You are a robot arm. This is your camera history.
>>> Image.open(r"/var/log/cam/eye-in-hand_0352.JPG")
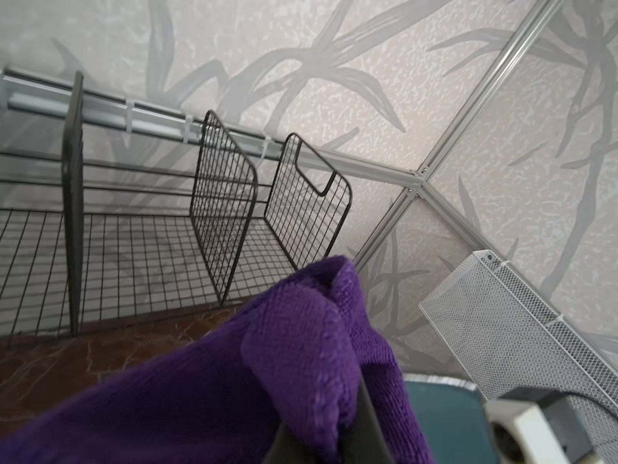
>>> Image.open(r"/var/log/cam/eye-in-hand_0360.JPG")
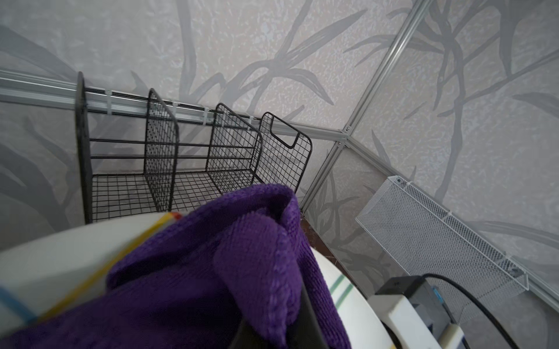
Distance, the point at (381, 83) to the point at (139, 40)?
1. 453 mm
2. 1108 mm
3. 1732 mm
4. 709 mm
4
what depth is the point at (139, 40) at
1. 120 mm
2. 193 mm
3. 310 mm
3
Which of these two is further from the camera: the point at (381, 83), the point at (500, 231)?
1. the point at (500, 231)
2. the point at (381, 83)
2
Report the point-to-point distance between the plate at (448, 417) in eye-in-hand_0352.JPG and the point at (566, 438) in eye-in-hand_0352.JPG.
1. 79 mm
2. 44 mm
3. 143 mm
1
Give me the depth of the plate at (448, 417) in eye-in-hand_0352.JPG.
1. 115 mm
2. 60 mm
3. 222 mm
1
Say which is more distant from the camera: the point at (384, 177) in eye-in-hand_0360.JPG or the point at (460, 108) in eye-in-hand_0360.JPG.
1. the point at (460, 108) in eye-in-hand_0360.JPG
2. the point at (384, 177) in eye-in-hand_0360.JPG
2
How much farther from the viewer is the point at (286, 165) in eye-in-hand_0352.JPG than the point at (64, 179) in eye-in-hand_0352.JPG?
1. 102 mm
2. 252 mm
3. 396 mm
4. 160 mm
2
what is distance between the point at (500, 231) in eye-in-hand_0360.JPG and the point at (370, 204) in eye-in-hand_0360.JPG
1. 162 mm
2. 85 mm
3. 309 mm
3
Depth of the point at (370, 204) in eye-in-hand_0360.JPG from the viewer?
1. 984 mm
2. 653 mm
2
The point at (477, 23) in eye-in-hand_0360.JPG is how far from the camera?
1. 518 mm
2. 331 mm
1
